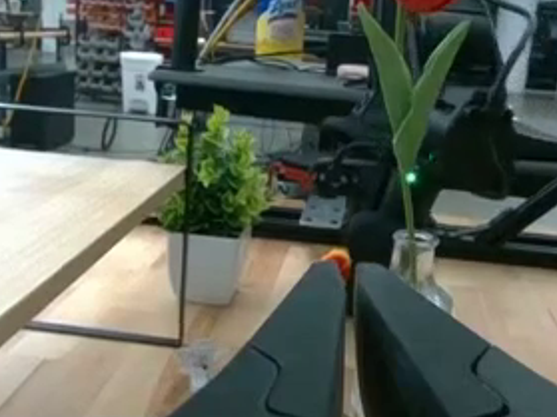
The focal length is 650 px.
the spot at column 256, row 280 compared to the spot at column 392, row 356, nearer ... the spot at column 392, row 356
the spot at column 386, row 390 depth from viewpoint ... 8cm
farther object (the spot at column 324, row 340 | the spot at column 542, row 92) ... the spot at column 542, row 92
the spot at column 396, row 344 or the spot at column 508, row 260 nearer camera ... the spot at column 396, row 344
d(the spot at column 324, row 340, the spot at column 392, row 356) ... 1cm
